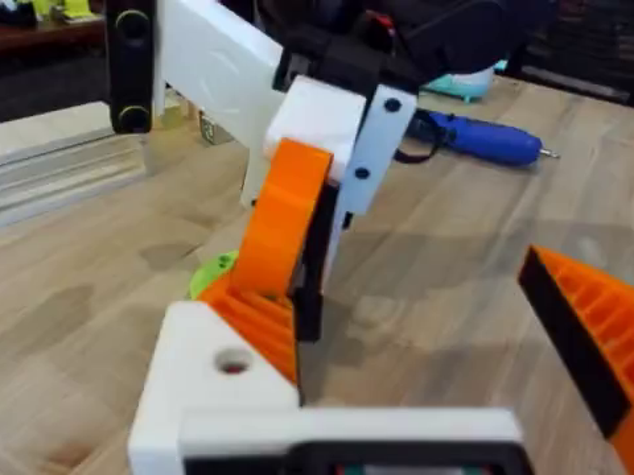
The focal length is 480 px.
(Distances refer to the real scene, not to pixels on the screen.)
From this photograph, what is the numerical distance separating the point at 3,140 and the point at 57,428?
32.1 centimetres

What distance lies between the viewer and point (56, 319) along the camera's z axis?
14.25 inches

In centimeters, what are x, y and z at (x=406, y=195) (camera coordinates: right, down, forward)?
(10.1, -4.7, 54.9)

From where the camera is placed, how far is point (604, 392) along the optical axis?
12.5 centimetres

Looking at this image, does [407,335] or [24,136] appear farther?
[24,136]

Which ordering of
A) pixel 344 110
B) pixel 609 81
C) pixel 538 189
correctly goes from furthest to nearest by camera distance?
pixel 609 81
pixel 538 189
pixel 344 110

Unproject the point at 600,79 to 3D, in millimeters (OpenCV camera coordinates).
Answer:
(934, -520, 1627)

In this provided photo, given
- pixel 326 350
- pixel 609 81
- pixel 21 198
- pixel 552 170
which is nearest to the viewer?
pixel 326 350

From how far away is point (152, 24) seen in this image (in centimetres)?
26.7

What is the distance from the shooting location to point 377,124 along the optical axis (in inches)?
8.52

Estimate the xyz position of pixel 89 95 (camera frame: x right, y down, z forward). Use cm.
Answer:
(-131.5, -81.9, 273.6)

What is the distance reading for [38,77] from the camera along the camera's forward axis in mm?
2896

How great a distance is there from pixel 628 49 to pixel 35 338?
182.1 centimetres

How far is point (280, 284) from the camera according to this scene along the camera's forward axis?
0.15 metres

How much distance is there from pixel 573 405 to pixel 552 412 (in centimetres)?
1.8

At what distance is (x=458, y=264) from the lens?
1.501ft

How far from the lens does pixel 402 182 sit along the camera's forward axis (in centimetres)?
57.3

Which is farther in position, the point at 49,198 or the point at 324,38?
the point at 49,198

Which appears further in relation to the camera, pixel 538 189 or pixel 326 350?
pixel 538 189

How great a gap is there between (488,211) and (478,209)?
1.0 centimetres

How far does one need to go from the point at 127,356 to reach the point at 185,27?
22.6cm

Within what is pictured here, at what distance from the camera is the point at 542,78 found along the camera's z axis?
1721 millimetres
